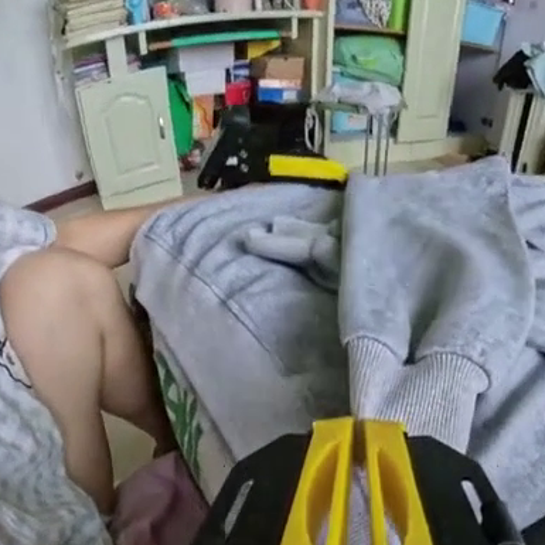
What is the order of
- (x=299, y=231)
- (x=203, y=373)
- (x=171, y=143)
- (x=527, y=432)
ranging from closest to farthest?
(x=527, y=432) → (x=203, y=373) → (x=299, y=231) → (x=171, y=143)

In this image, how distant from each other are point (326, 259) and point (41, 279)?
342mm

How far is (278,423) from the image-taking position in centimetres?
25.7

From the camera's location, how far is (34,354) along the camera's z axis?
1.449ft

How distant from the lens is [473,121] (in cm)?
301.1

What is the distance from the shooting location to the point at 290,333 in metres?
0.318

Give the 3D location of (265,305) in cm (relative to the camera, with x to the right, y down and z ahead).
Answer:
(-0.6, 2.7, 34.3)

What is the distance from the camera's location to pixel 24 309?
441 millimetres

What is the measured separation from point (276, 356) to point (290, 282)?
9.0 cm

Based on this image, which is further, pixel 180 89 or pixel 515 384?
pixel 180 89

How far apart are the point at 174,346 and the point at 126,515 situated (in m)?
0.363

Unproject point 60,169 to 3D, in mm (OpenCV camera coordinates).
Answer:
(-1375, -755, 2531)

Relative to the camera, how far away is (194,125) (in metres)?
2.469

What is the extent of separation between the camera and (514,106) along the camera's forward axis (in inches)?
81.07

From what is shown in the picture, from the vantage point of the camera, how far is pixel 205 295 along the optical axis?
1.228 feet

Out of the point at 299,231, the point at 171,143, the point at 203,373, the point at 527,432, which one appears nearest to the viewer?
the point at 527,432

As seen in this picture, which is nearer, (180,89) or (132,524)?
(132,524)

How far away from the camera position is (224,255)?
418 millimetres

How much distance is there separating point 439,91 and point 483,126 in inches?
24.96

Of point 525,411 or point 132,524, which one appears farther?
point 132,524

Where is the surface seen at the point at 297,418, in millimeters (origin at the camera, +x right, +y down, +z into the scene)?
(16, 96, 254)

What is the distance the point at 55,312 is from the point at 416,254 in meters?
0.416

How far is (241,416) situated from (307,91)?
7.928ft
